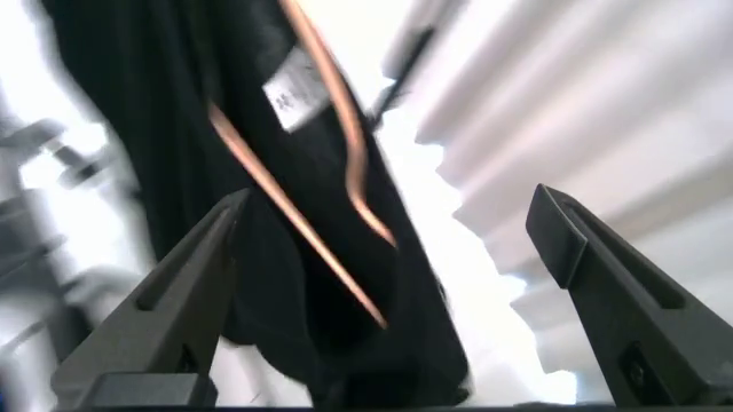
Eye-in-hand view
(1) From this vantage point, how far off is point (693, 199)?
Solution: 78.9cm
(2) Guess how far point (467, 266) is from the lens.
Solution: 135.6cm
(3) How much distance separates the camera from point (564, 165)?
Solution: 100.0cm
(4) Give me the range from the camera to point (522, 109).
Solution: 107.7cm
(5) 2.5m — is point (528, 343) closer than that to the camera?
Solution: Yes
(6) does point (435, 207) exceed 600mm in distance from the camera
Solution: Yes
